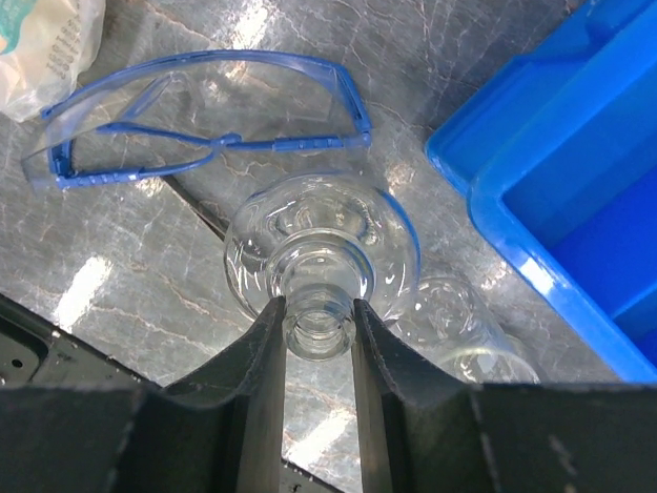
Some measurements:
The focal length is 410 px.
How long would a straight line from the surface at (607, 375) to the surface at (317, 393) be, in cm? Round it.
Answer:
18 centimeters.
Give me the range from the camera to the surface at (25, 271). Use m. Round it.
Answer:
0.22 meters.
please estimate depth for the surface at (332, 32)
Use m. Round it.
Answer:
0.18 meters.
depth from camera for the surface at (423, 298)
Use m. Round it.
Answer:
0.22 meters.
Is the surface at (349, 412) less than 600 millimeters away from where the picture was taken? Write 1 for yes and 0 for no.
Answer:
1
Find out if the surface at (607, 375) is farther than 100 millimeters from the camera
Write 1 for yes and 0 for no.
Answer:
1
